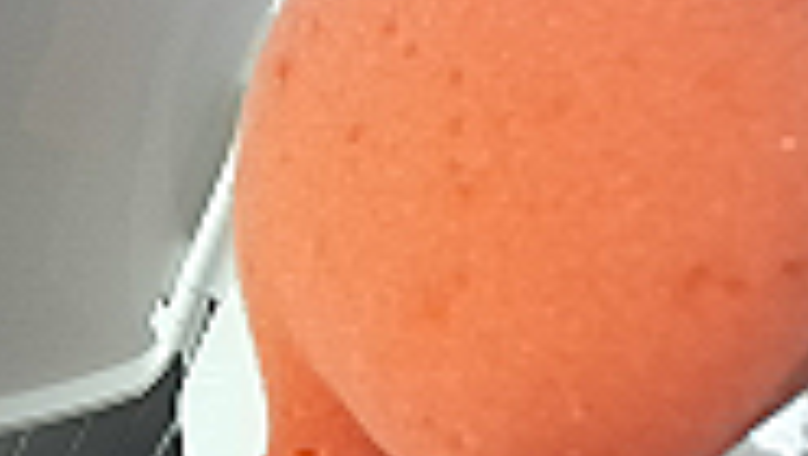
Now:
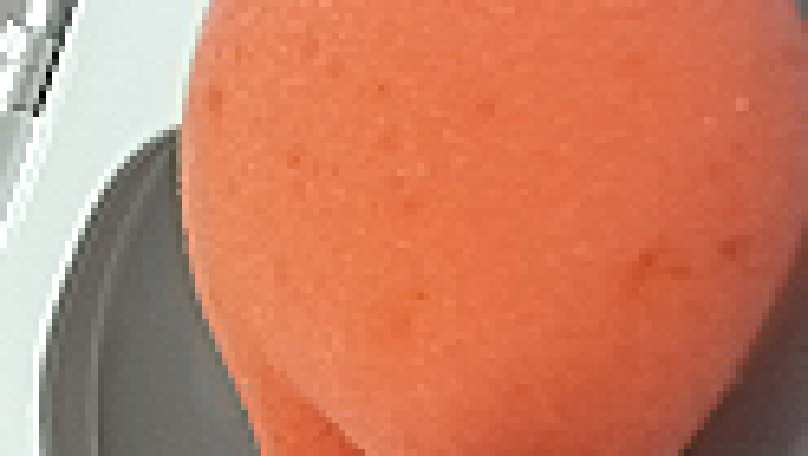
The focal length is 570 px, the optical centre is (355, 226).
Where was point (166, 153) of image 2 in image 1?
hidden
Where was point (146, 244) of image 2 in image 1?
hidden
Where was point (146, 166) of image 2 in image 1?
hidden
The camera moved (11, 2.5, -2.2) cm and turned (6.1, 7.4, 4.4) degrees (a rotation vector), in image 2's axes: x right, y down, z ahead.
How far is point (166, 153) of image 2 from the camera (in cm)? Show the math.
In image 1: hidden, so can't triangulate
Depth by eye ≈ 29.2 cm
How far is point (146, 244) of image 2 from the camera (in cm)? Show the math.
In image 1: hidden, so can't triangulate
Depth by eye ≈ 34.8 cm
